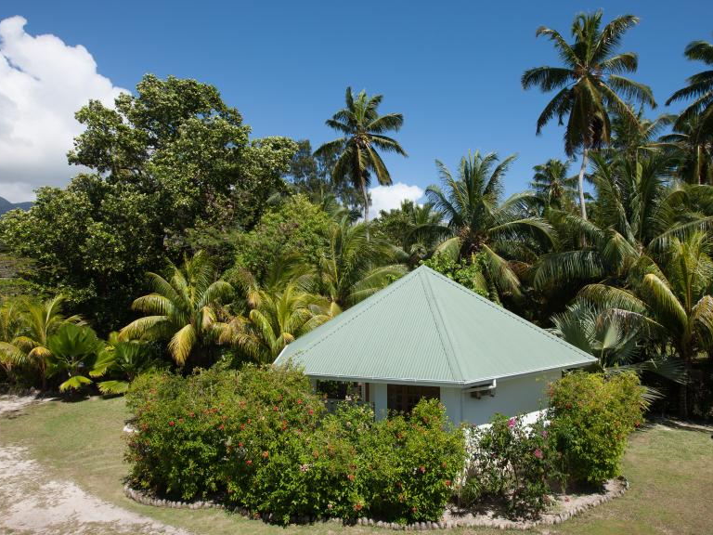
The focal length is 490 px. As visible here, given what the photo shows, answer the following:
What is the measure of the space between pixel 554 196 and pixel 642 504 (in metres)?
24.7

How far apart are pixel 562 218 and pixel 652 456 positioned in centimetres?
1078

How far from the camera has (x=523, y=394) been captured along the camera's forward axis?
10596mm

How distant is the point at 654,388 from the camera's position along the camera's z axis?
15.4 m

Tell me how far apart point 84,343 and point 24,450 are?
6270 millimetres

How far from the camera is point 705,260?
13.9 metres

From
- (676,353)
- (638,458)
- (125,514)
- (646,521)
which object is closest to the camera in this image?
(646,521)

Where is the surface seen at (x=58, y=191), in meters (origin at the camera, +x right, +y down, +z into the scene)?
(-13.54, -3.46, 23.61)

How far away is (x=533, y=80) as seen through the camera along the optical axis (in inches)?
897

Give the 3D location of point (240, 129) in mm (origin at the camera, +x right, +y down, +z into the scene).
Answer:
(-5482, -6632, 23994)

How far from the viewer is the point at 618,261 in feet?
53.0

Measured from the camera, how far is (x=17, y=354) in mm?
19834

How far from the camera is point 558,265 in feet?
57.9

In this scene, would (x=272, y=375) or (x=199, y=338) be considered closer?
(x=272, y=375)

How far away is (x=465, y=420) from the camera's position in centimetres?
936

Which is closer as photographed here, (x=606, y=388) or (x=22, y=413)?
(x=606, y=388)

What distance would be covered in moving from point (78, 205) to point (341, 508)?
67.3 ft

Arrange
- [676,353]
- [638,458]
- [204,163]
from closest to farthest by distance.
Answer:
[638,458]
[676,353]
[204,163]

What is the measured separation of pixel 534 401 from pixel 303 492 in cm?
573

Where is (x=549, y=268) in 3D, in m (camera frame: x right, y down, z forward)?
(7.37, 0.06, 17.92)

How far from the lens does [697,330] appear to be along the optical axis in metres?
13.2

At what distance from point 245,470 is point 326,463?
1693 mm
